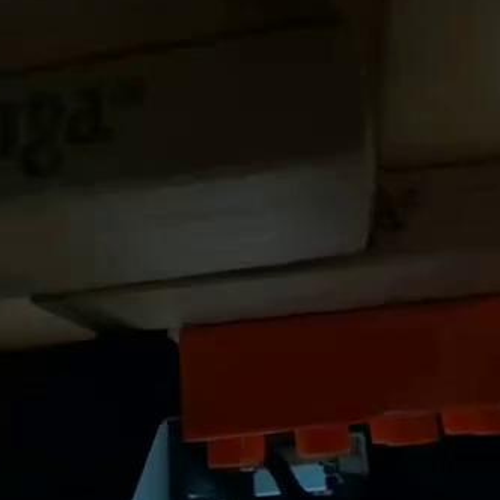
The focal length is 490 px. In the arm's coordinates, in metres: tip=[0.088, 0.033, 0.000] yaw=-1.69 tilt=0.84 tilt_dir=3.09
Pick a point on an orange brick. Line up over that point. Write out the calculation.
Orange brick: pixel (356, 366)
Spot straight below the gripper: (333, 272)
Offset right in the image ≈ 0.000 m
Offset up in the image ≈ 0.017 m, ignoring height (the point only appears below the landing spot because of the viewpoint)
Image right, in the arm's axes = (cos(yaw), sin(yaw)) = (cos(-1.69), sin(-1.69)) = (-0.119, -0.993)
Image up, in the arm's axes = (-sin(yaw), cos(yaw)) = (0.993, -0.119)
Move = offset right × image right + offset up × image up = 0.000 × (-0.119, -0.993) + 0.017 × (0.993, -0.119) = (0.017, -0.002) m
Target = tip + move = (0.088, 0.033) + (0.017, -0.002) = (0.105, 0.031) m
Length of the move = √(0.017² + (-0.002)²) = 0.017 m
Lined up already (within 0.02 m)? 0.017 < 0.02, so yes
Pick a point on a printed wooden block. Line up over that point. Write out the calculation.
Printed wooden block: pixel (92, 133)
Spot straight below the gripper: (333, 272)
Offset right in the image ≈ -0.029 m
Offset up in the image ≈ 0.071 m
Image right, in the arm's axes = (cos(yaw), sin(yaw)) = (cos(-1.69), sin(-1.69)) = (-0.119, -0.993)
Image up, in the arm's axes = (-sin(yaw), cos(yaw)) = (0.993, -0.119)
Move = offset right × image right + offset up × image up = -0.029 × (-0.119, -0.993) + 0.071 × (0.993, -0.119) = (0.074, 0.020) m
Target = tip + move = (0.088, 0.033) + (0.074, 0.020) = (0.162, 0.053) m
Length of the move = √(0.074² + 0.020²) = 0.077 m
Lined up already (within 0.02 m)? 0.077 ≥ 0.02, so no
